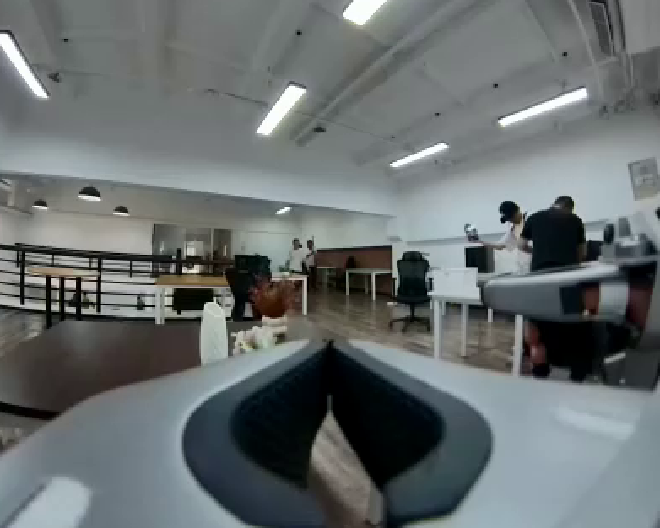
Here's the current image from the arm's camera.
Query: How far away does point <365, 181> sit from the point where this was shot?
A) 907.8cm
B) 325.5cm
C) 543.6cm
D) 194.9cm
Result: C)
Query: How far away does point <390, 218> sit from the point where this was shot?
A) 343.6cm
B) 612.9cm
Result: B)
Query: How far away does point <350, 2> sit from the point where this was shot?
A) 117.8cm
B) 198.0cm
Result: A)
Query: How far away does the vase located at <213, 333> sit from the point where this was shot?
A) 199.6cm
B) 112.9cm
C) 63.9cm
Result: C)
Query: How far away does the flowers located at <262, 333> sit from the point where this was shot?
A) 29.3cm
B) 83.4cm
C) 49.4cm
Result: B)
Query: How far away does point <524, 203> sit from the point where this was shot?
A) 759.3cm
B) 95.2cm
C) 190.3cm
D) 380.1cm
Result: D)
